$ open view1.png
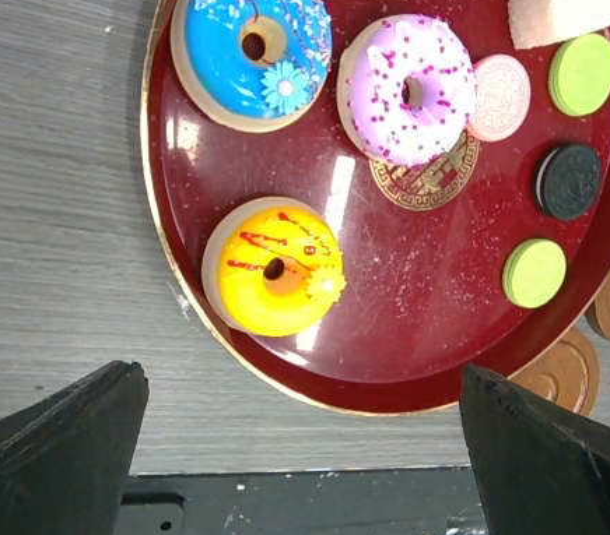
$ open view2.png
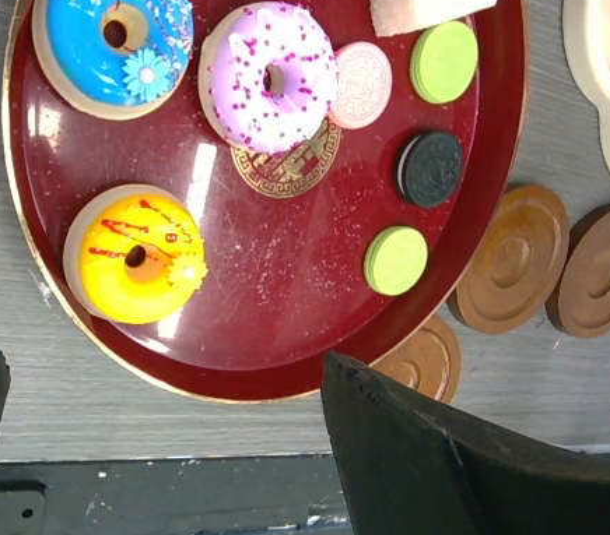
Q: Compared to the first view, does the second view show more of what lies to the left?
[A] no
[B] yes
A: A
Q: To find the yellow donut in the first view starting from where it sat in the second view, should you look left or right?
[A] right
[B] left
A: A
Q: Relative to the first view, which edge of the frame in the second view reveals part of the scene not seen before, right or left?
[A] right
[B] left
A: A
